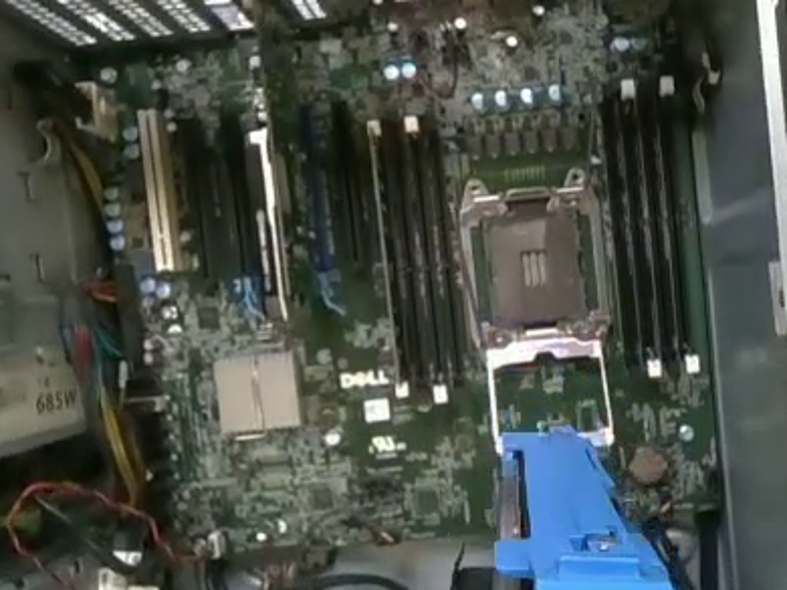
Tell me if the motherboard is wider than 70 centimeters. No
